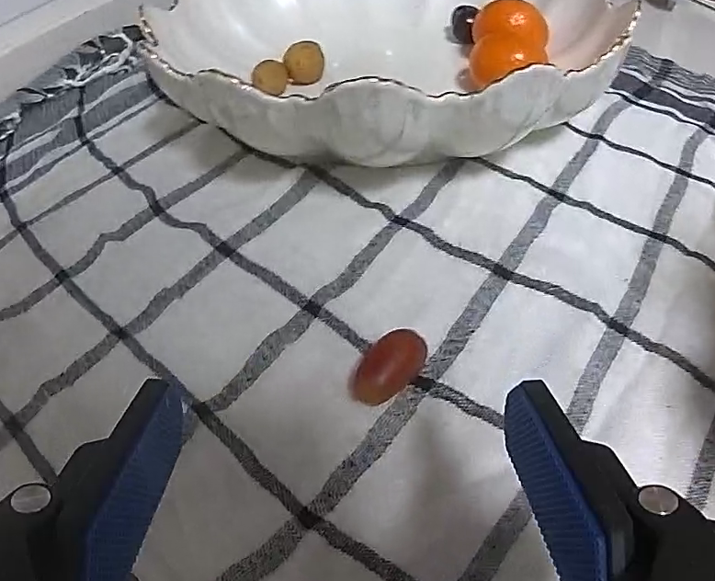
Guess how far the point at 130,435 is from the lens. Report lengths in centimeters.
The depth is 9.1 centimeters.
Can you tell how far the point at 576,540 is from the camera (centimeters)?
Maybe 7.6 centimeters.
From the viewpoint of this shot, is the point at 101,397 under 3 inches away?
nope
